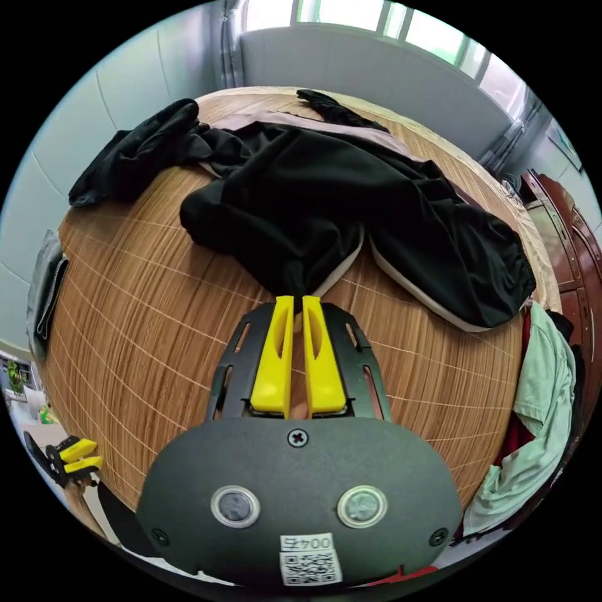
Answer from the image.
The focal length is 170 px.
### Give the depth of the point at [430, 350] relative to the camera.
roughly 0.217 m

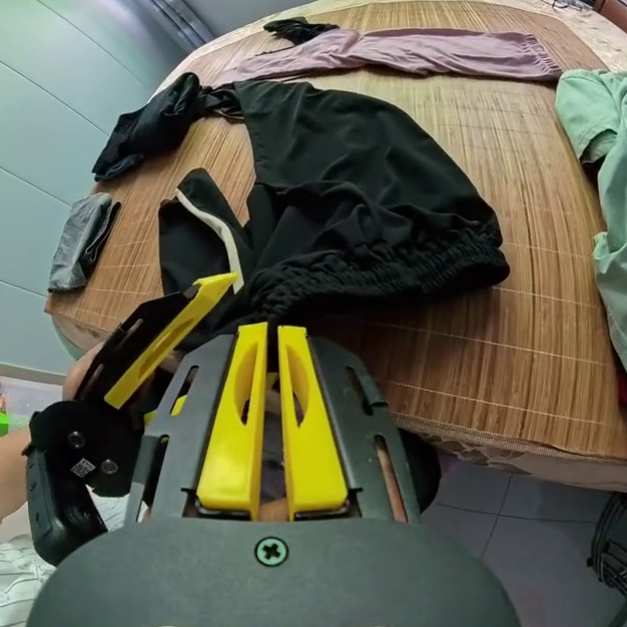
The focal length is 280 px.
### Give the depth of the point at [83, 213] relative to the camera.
roughly 0.797 m

